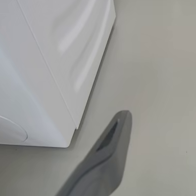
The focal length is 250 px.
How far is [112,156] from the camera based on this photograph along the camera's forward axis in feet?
0.296

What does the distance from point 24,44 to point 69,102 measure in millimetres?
150

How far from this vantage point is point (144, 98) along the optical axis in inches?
19.85

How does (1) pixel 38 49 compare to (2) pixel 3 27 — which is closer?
(2) pixel 3 27

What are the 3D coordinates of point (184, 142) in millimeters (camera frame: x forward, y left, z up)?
(425, -148, -80)

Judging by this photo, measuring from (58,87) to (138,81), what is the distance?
0.665 ft

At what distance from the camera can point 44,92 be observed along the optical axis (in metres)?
0.356

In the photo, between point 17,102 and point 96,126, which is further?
point 96,126

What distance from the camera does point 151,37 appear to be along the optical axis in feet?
2.042

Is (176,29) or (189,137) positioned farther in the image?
(176,29)

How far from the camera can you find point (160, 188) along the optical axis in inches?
15.26

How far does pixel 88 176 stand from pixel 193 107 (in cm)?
42.4

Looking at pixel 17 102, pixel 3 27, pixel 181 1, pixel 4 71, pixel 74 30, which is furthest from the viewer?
pixel 181 1

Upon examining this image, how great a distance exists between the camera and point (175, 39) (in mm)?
602

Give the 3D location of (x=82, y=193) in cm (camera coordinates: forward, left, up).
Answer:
(7.7, 0.4, -2.7)

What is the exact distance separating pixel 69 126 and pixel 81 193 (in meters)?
0.364

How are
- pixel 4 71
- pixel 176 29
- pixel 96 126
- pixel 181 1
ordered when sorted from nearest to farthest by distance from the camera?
pixel 4 71 < pixel 96 126 < pixel 176 29 < pixel 181 1

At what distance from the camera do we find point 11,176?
0.462 meters

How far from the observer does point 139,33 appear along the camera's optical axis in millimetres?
638

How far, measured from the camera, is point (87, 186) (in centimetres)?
8.0

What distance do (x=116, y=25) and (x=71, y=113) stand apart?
1.073 ft

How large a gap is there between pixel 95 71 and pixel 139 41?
6.04 inches

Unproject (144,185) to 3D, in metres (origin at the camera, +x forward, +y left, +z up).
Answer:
(0.397, -0.071, -0.136)
